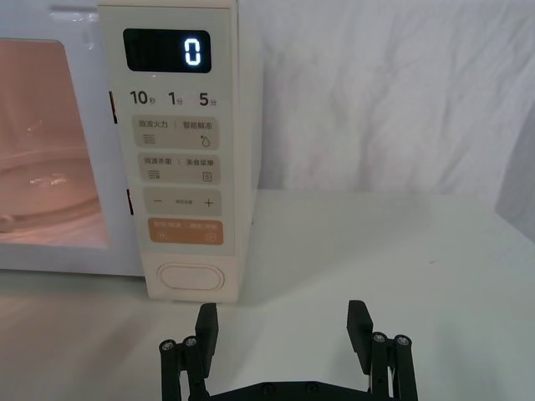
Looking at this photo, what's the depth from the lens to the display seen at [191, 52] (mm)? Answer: In this image, the depth of the display seen at [191, 52] is roughly 200 millimeters.
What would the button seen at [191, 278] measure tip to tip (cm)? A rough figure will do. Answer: The object referred to as the button seen at [191, 278] is roughly 6 centimeters long.
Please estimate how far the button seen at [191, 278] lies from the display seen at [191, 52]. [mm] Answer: Measured point to point, the button seen at [191, 278] and the display seen at [191, 52] are 178 millimeters apart.
